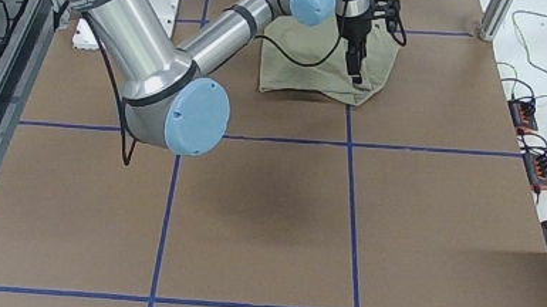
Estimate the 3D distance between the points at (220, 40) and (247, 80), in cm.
38.5
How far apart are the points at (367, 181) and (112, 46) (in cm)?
68.4
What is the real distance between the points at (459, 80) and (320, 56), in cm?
47.2
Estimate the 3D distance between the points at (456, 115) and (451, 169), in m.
0.167
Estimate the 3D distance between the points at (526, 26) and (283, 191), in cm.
103.2
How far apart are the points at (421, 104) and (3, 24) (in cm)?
204.1
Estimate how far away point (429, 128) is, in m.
1.273
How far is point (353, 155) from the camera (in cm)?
122.5
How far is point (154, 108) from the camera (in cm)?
74.6
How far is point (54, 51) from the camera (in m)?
1.409
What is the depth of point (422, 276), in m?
1.055
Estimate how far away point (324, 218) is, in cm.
112.8
